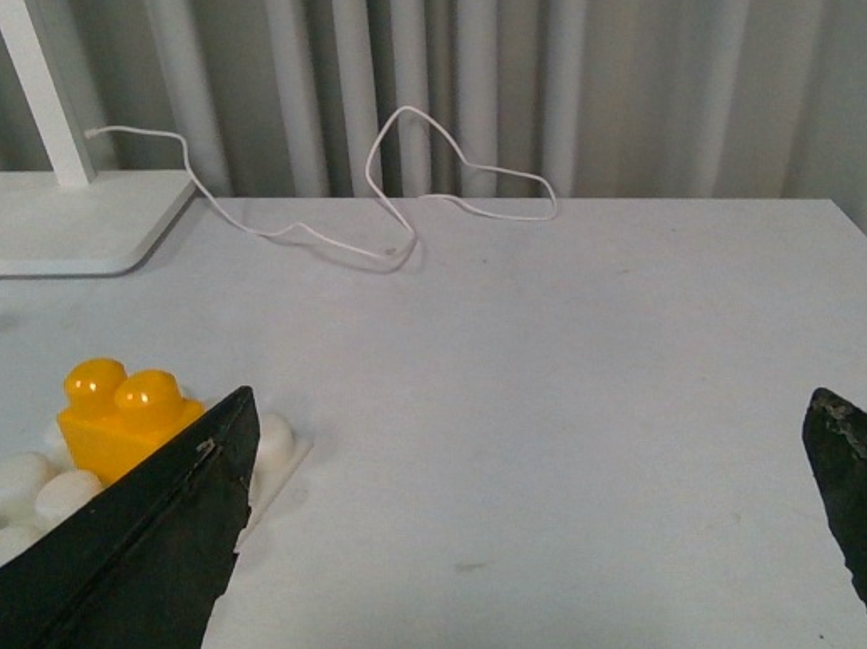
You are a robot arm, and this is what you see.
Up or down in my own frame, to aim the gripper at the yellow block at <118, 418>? Down.
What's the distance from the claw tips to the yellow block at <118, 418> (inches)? ~10.0 inches.
